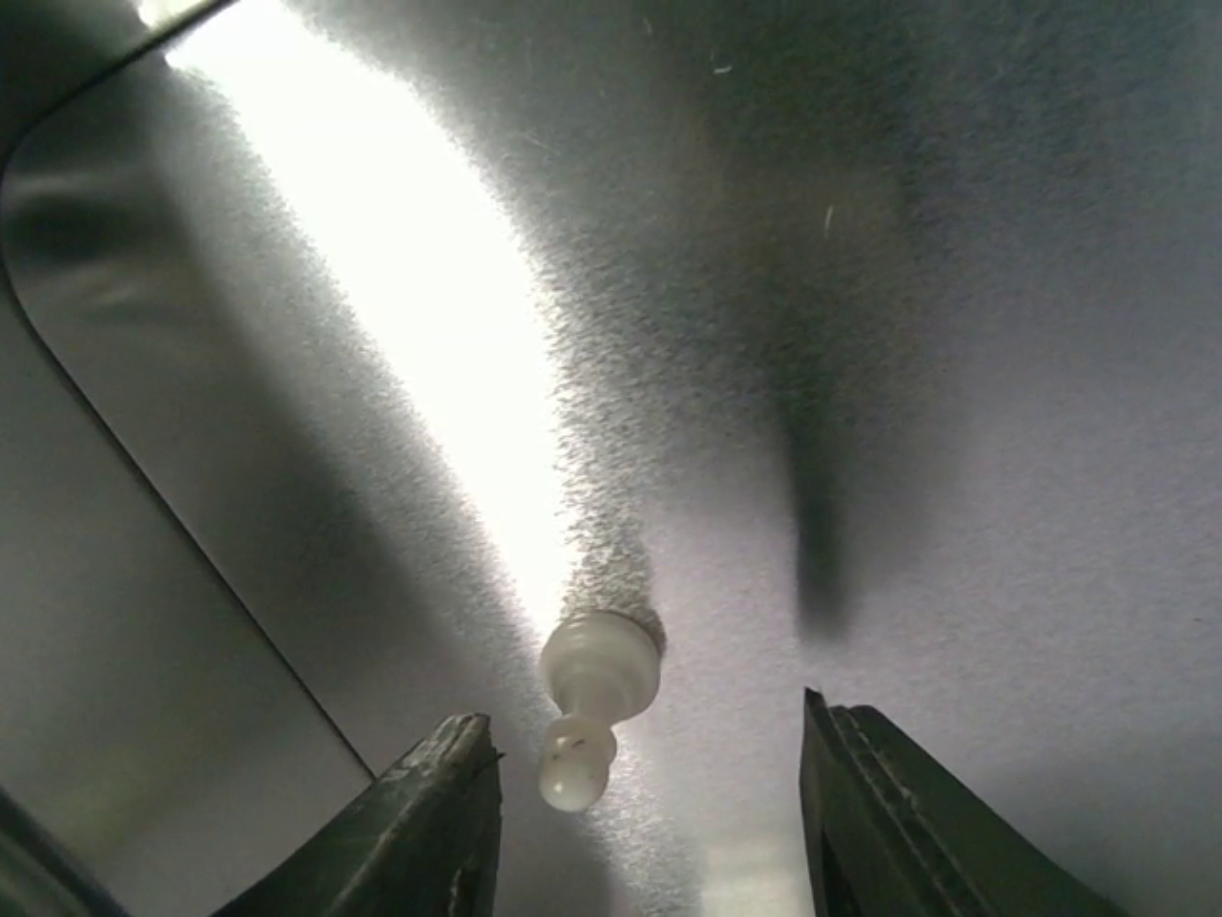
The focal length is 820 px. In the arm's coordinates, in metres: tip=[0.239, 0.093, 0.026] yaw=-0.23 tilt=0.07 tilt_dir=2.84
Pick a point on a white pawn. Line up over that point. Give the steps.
White pawn: pixel (602, 658)
Going straight down, the gripper lands at: (674, 677)
Gap right in the picture ≈ -0.010 m
Gap up in the picture ≈ 0.006 m
Picture right, in the arm's axes = (cos(yaw), sin(yaw)) = (cos(-0.23), sin(-0.23)) = (0.974, -0.228)
Picture up, in the arm's axes = (-sin(yaw), cos(yaw)) = (0.228, 0.974)
Move = gap right × picture right + gap up × picture up = -0.010 × (0.974, -0.228) + 0.006 × (0.228, 0.974) = (-0.008, 0.008) m
New position = tip + move = (0.239, 0.093) + (-0.008, 0.008) = (0.231, 0.101) m
Length of the move = √((-0.008)² + 0.008²) = 0.011 m
Lined up before the move (within 0.02 m)? 0.011 < 0.02, so yes
